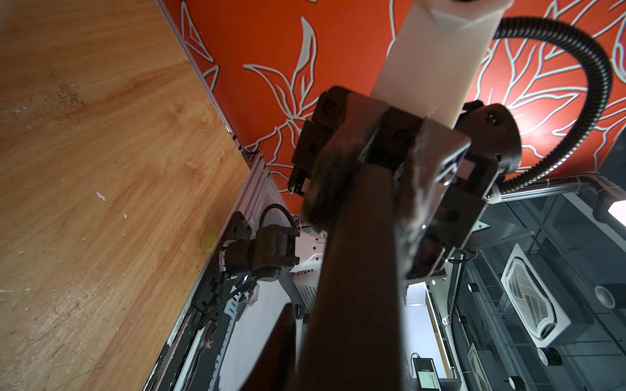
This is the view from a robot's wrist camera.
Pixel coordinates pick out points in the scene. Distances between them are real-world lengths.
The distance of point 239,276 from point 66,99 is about 36 cm.
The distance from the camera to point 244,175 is 55 cm.
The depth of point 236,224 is 48 cm.
